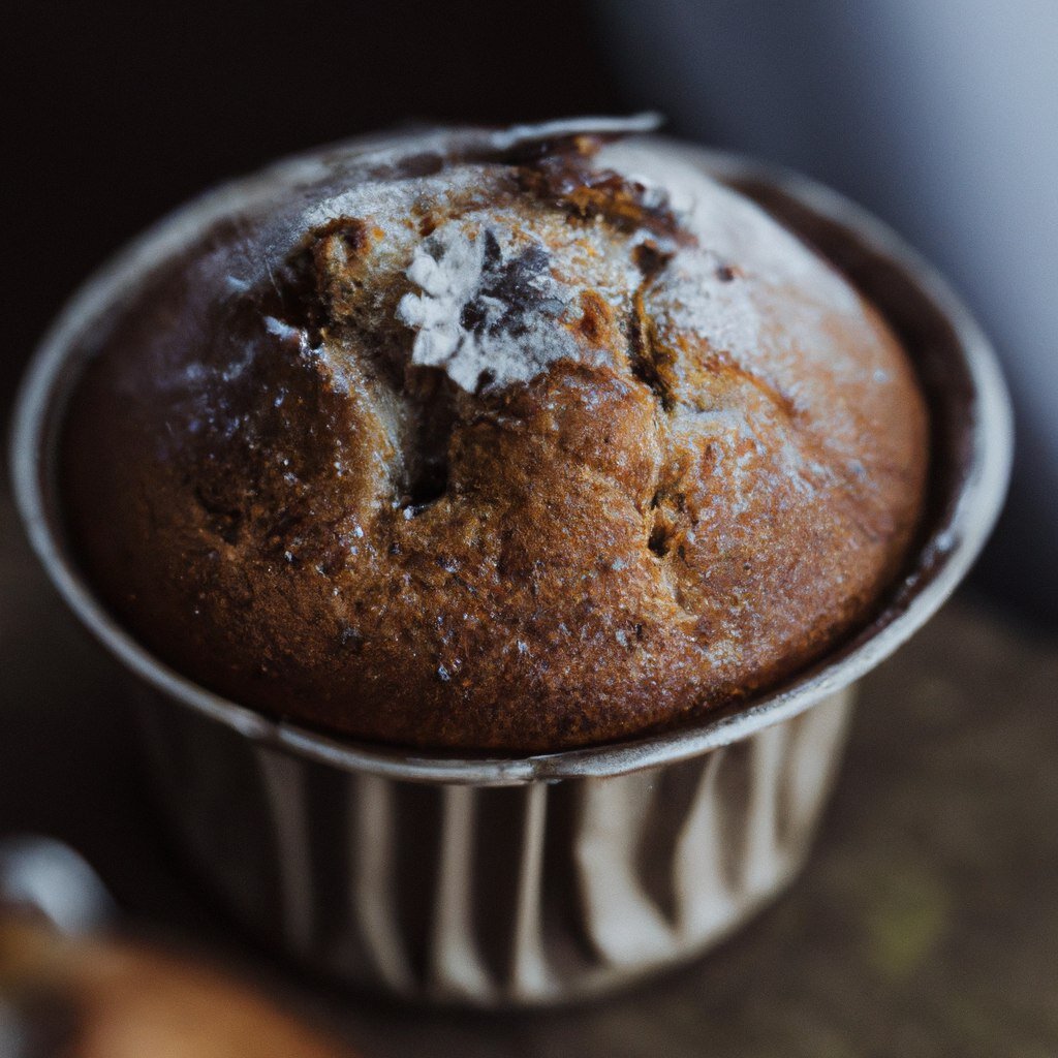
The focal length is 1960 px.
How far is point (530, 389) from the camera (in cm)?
13.7
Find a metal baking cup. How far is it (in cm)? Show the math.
Position in the image: (568, 813)
Edges: (198, 866), (998, 502)
Span in pixels = sqrt((998 - 198)**2 + (866 - 502)**2) = 879 px
Physical span ~ 7.0 cm
Depth = focal length * physical span / span in pixels = 1960 * 7.0 / 879 = 15.6 cm
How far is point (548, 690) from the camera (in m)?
0.139
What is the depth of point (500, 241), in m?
0.138
